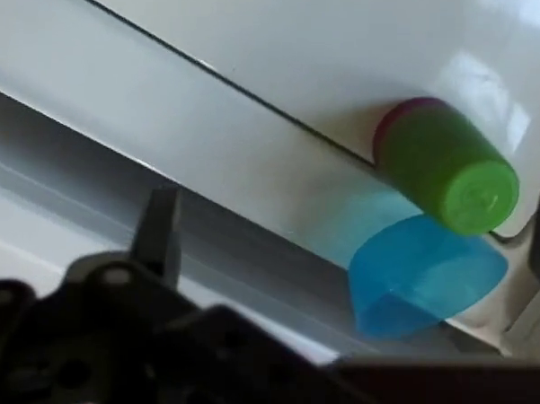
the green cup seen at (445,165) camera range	41.6 cm
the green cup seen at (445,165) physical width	6.5 cm
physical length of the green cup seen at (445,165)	11.4 cm
